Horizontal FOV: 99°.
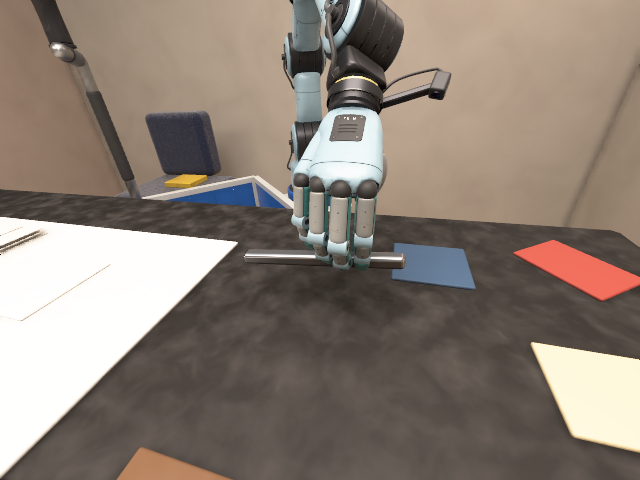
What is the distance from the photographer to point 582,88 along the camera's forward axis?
136.9cm

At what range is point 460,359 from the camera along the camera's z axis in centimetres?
30.5

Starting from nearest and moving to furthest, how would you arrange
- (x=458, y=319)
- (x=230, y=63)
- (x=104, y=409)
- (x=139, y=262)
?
(x=104, y=409) → (x=458, y=319) → (x=139, y=262) → (x=230, y=63)

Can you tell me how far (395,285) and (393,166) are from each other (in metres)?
1.534

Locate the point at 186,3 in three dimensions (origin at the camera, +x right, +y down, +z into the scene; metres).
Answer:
(-0.805, -1.426, 1.653)

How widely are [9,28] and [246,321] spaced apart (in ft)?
9.020

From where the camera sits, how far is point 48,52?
1947 millimetres

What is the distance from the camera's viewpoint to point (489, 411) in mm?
257

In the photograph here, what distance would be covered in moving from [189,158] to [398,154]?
1.314 metres

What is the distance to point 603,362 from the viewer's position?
0.942ft

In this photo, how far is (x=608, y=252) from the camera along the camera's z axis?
0.463 m

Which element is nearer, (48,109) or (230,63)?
(230,63)

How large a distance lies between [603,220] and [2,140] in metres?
3.549

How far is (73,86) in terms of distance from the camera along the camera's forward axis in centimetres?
211.1

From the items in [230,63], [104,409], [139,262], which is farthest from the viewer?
[230,63]

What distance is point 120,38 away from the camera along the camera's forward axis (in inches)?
73.44

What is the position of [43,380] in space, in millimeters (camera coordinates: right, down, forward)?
(-305, 155, 302)

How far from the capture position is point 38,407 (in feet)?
0.905

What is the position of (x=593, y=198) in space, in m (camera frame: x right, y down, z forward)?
(1.481, -0.225, 1.484)

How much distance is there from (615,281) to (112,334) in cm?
69.5

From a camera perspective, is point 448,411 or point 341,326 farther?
point 341,326

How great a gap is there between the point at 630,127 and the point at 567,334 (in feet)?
5.373

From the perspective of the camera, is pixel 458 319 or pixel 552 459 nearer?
pixel 552 459
